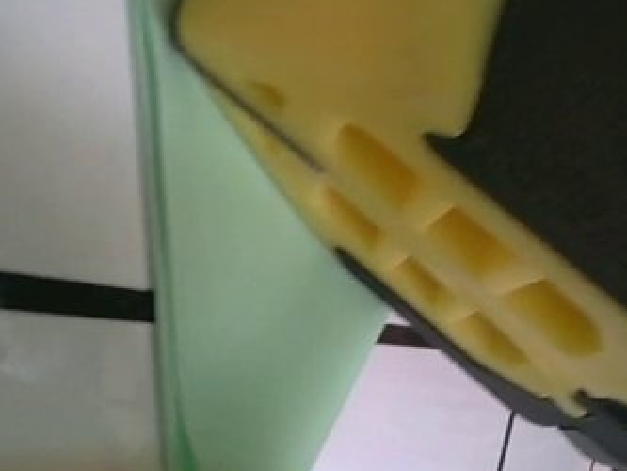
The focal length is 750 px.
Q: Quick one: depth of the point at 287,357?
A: It's 0.114 m away.
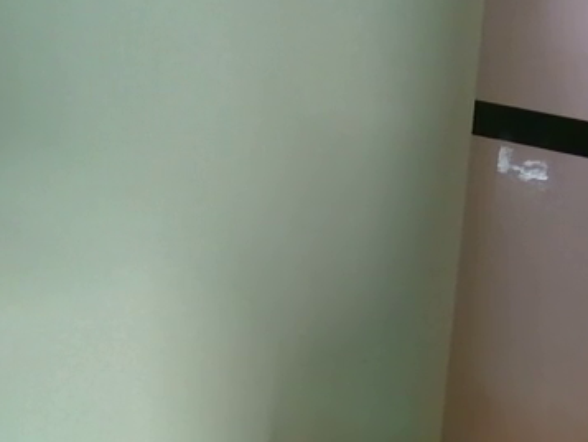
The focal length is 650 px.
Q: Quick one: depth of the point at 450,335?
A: It's 0.082 m away.
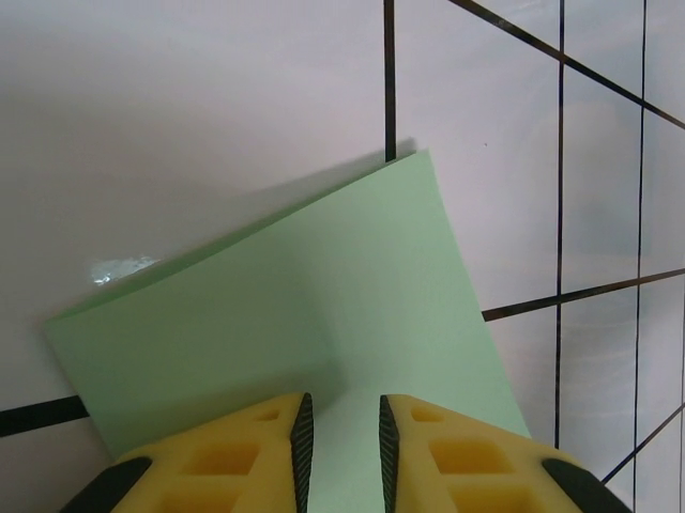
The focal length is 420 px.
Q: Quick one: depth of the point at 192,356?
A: It's 0.081 m away.
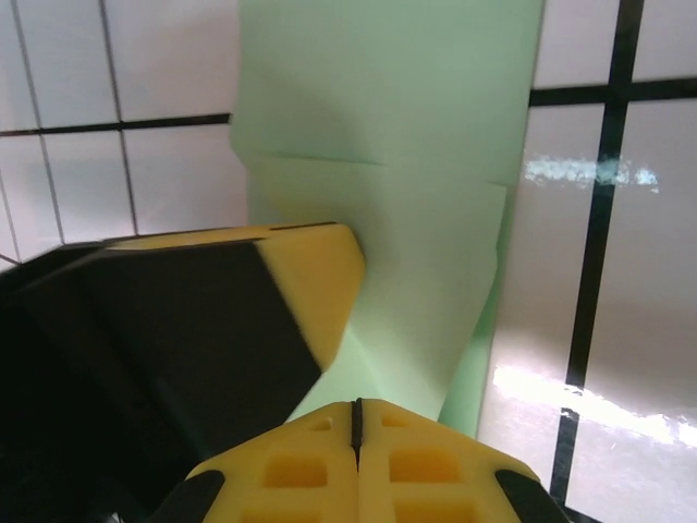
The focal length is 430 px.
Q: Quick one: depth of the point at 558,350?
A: It's 0.101 m away.
